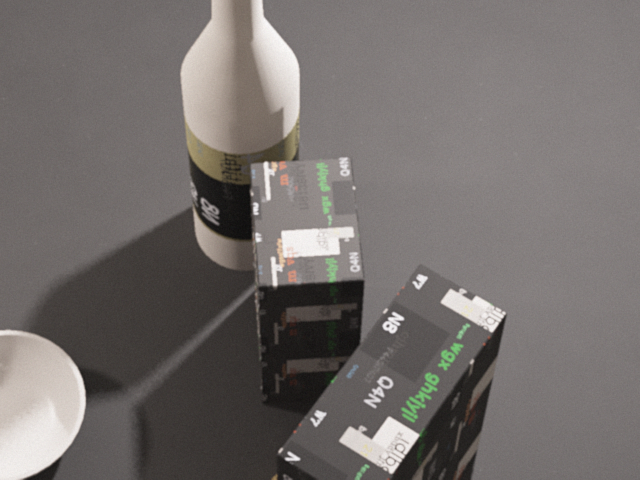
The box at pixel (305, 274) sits 1.05 m from the camera.
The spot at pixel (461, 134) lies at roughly 1.31 m from the camera.
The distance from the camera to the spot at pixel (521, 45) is 1.35 m.
